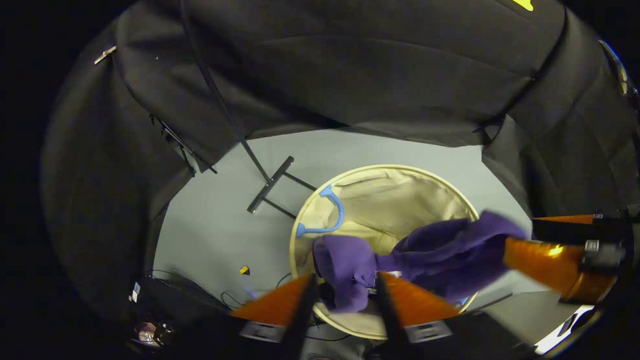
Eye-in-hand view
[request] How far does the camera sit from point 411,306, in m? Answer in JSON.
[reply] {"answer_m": 0.079}
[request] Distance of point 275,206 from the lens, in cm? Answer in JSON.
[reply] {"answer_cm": 35.7}
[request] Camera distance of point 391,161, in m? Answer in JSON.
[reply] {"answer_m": 0.378}
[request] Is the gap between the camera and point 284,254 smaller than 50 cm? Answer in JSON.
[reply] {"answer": true}
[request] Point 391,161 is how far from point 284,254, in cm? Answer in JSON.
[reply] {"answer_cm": 27.5}
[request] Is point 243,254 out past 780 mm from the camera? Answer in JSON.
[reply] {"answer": false}
